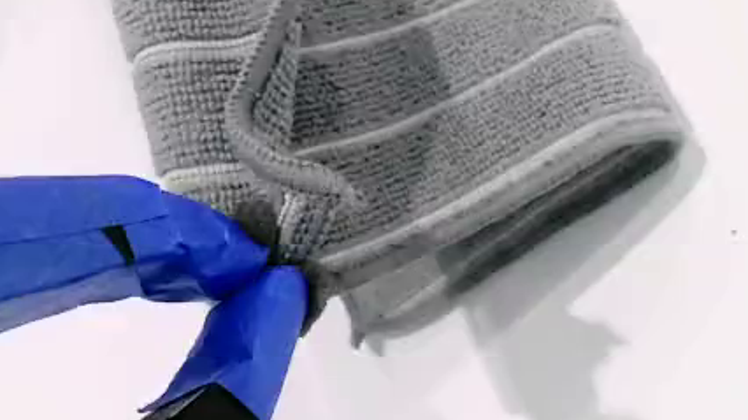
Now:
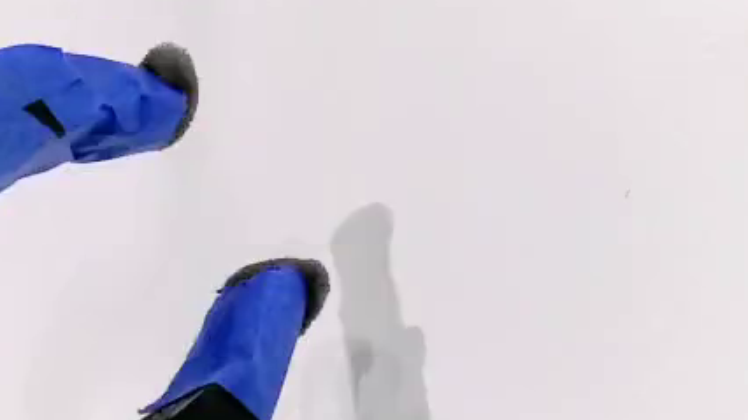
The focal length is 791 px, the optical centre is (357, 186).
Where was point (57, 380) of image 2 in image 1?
out of view
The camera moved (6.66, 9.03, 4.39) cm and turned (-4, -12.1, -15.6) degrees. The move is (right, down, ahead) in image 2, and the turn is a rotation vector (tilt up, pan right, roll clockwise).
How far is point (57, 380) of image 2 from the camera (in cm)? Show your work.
In image 1: out of view, so can't triangulate
Depth by eye ≈ 27.7 cm
